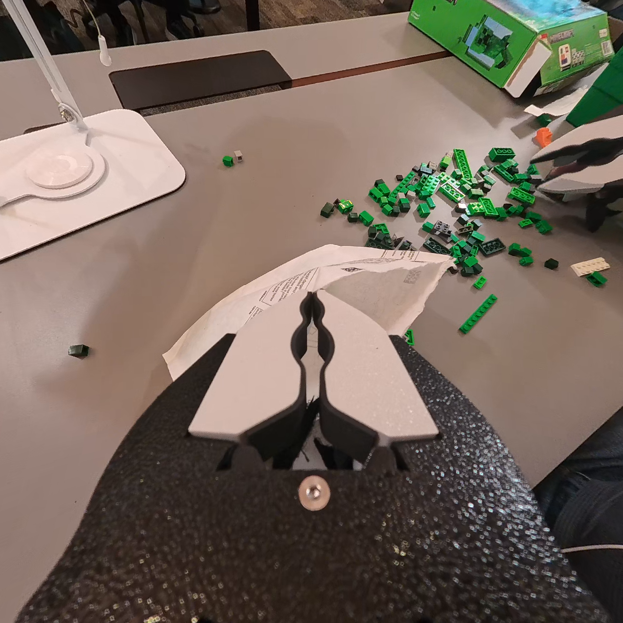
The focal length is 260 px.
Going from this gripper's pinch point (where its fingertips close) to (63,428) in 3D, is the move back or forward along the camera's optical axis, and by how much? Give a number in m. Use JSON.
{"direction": "forward", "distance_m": 0.060}

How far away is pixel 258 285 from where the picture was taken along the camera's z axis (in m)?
0.26

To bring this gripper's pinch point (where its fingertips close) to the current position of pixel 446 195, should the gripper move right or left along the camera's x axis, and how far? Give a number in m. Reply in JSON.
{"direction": "right", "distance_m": 0.180}

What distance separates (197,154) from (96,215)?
0.14 metres

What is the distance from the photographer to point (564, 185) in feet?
0.99

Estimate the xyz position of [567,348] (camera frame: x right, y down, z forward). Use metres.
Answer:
(0.271, 0.040, 0.277)

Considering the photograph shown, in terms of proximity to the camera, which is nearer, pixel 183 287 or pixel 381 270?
pixel 381 270

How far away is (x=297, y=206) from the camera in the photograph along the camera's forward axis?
0.32 meters

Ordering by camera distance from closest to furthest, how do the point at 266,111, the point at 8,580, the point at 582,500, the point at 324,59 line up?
the point at 8,580, the point at 582,500, the point at 266,111, the point at 324,59

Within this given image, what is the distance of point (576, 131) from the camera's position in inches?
11.91

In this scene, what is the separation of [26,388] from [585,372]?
1.691ft

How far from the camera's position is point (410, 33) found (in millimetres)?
531

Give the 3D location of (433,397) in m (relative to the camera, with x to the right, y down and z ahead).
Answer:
(0.034, 0.024, 0.073)

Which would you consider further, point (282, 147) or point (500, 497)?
point (282, 147)

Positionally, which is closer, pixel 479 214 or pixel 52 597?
pixel 52 597

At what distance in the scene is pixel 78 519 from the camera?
18.3 centimetres

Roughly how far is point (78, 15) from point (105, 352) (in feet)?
9.09

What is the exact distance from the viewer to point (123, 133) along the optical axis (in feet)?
1.09

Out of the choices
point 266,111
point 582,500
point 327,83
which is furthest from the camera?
point 327,83

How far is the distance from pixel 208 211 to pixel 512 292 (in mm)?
362

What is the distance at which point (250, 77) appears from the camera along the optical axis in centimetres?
41.5

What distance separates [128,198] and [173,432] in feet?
1.07

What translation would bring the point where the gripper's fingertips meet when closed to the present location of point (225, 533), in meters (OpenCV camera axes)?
(-0.015, 0.047, -0.099)

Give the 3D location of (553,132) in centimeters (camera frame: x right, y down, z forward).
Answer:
(40.6, -30.1, 43.9)

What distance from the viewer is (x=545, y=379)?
26.1 cm

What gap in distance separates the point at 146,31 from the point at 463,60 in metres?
2.06

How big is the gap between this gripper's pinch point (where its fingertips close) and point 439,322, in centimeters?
18.9
